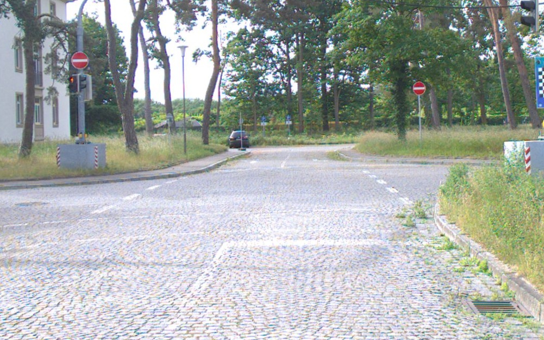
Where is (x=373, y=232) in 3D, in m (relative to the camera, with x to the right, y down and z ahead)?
(1.48, 0.88, 12.82)

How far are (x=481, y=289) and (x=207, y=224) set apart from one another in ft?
21.9

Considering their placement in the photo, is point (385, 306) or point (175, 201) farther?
point (175, 201)

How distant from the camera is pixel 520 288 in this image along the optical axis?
822 centimetres

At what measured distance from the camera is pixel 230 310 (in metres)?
7.31

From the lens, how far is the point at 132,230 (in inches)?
570

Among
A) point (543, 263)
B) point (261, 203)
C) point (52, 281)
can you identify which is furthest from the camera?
point (261, 203)

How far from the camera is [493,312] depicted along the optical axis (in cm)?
772

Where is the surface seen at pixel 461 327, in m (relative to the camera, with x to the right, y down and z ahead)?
(1.49, 1.18, 6.88)

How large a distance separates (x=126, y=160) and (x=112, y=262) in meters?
27.3

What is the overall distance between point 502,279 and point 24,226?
9.95 meters

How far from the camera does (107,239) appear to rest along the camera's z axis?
13387 millimetres

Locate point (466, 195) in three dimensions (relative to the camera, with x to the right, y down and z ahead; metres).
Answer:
(3.01, 0.38, 13.45)

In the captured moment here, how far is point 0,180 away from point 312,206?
15.4 metres

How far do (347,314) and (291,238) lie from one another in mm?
5173

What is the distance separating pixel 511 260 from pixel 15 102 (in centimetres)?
5354

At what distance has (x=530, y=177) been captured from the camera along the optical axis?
13.6 metres

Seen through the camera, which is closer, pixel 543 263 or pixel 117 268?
pixel 543 263

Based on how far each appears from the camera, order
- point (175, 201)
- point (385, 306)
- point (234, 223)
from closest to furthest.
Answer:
point (385, 306) → point (234, 223) → point (175, 201)

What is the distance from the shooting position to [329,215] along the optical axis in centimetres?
1524

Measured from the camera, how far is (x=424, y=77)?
46466 mm

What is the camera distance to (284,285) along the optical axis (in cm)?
863
